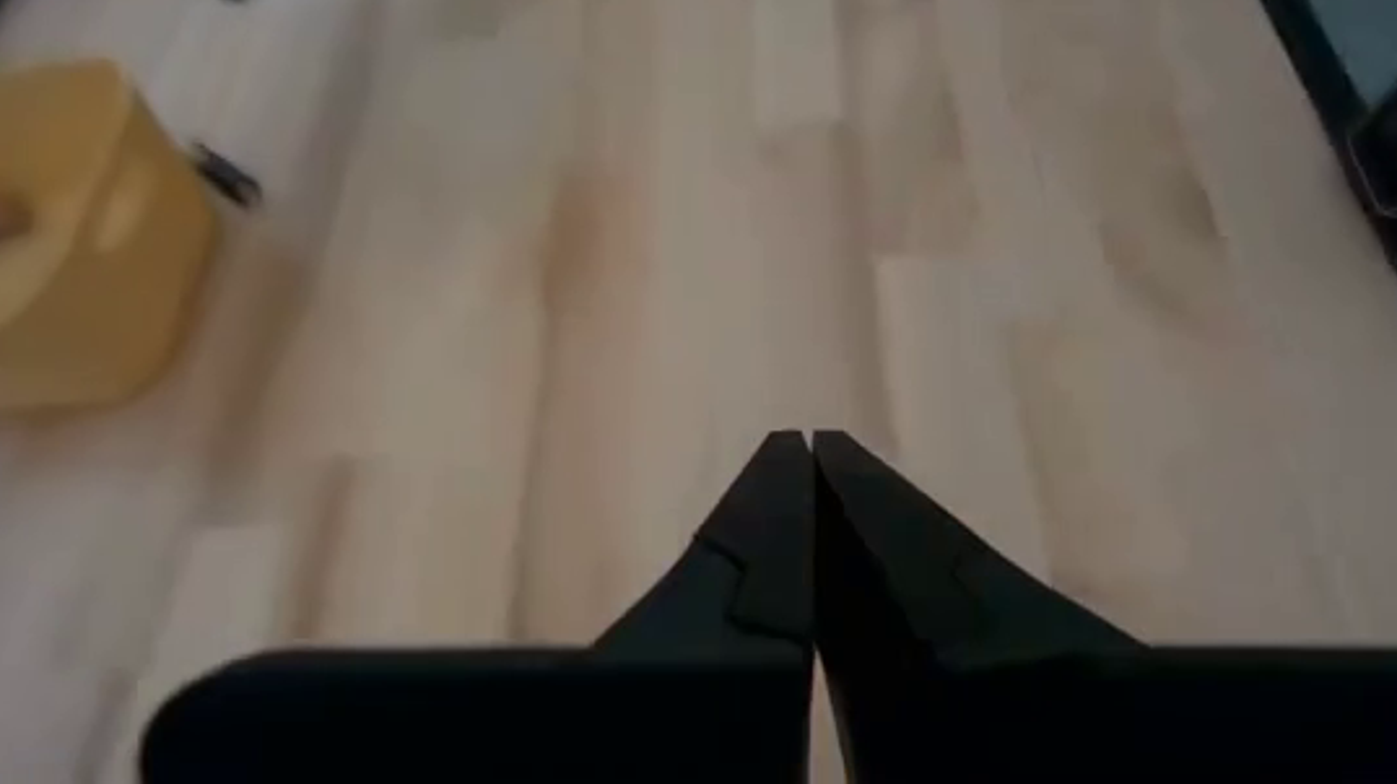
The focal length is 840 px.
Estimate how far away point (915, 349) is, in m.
0.326
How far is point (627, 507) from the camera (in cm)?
30.7
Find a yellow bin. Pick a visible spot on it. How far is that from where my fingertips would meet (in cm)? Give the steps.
Where the fingertips would meet: pixel (803, 471), depth ≈ 11.0 cm
Yellow bin: pixel (35, 320), depth ≈ 30.2 cm
Forward = object depth - fingertip depth = 30.2 - 11.0 = 19.2 cm
Right of the fingertips ≈ -26.1 cm
Down from the fingertips ≈ -2.0 cm
Distance = sqrt(forward^2 + right^2 + down^2) = sqrt(19.2^2 + (-26.1)^2 + (-2.0)^2) = 32.5 cm
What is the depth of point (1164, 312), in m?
0.320
